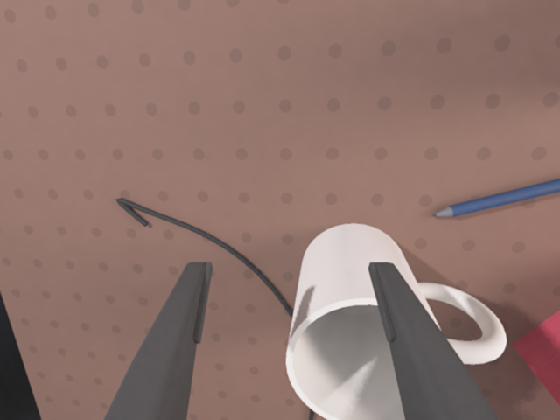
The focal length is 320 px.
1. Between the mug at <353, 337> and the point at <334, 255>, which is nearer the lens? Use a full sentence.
The nearer to the camera, of the point at <334, 255> and the mug at <353, 337>, is the point at <334, 255>.
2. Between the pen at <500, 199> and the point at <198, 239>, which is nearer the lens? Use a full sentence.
The nearer to the camera, of the point at <198, 239> and the pen at <500, 199>, is the pen at <500, 199>.
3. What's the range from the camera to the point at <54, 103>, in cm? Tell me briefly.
The point at <54, 103> sits 22.5 cm from the camera.
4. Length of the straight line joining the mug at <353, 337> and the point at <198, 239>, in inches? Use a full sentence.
Between the mug at <353, 337> and the point at <198, 239>, the distance is 5.1 in.
